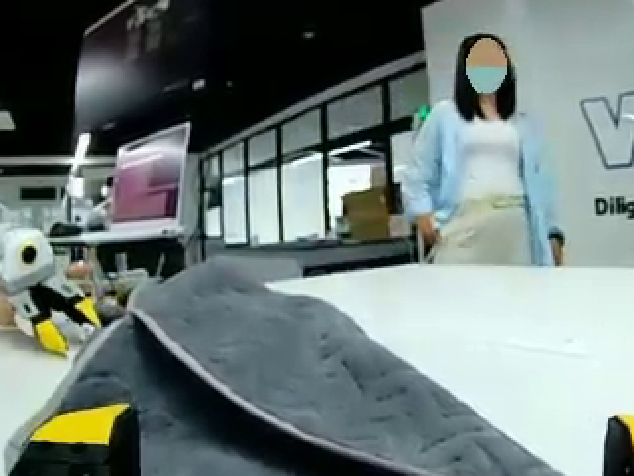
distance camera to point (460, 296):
0.644 m
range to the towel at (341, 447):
0.165 m
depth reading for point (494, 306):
0.547 m
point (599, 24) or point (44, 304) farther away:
point (599, 24)
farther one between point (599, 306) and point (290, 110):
point (290, 110)
